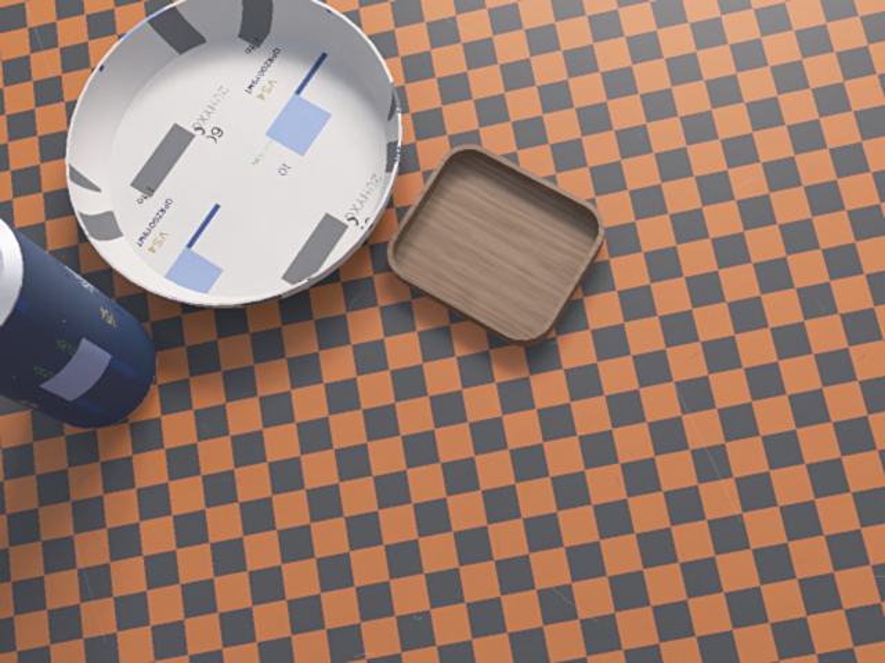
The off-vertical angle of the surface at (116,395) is 0 degrees.
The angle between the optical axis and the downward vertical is 16 degrees.
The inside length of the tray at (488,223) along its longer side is 73 millimeters.
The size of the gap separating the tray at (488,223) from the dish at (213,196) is 8 millimeters.
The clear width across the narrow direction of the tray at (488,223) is 62 millimeters.
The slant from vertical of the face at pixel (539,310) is 90 degrees.
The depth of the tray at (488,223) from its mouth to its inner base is 9 millimeters.
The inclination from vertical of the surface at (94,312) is 0 degrees.
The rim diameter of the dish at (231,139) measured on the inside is 143 millimeters.
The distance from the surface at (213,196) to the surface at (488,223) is 121 millimeters.
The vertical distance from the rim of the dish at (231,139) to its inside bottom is 23 millimeters.
